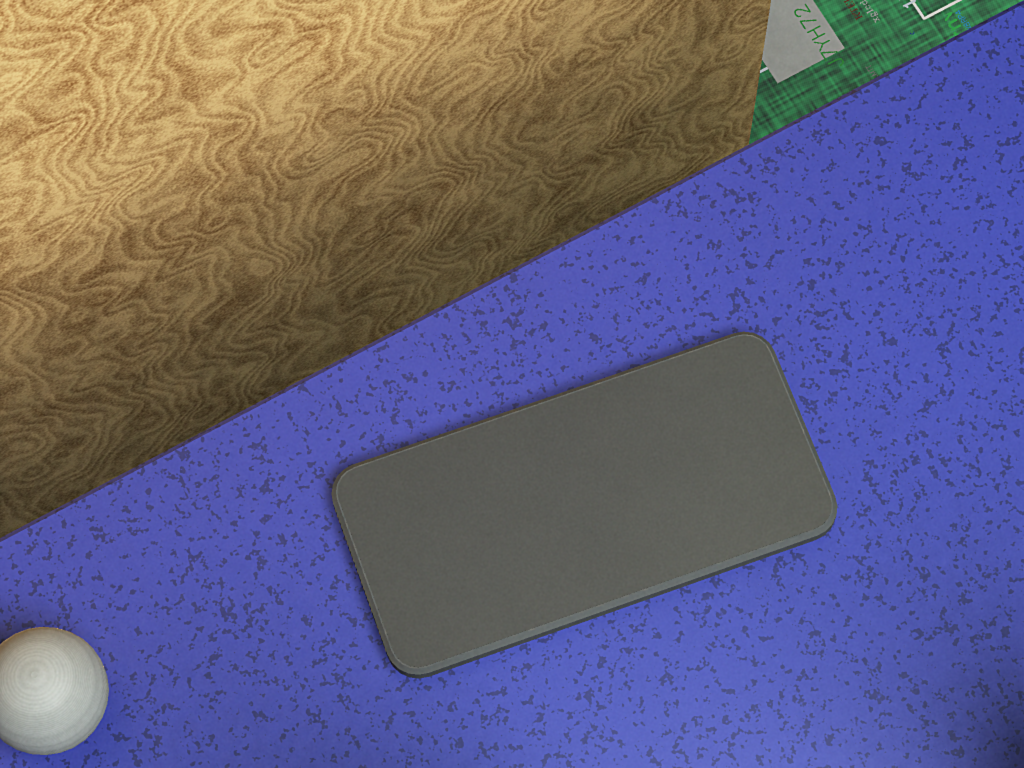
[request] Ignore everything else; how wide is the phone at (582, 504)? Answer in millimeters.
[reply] 74
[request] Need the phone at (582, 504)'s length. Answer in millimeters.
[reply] 153
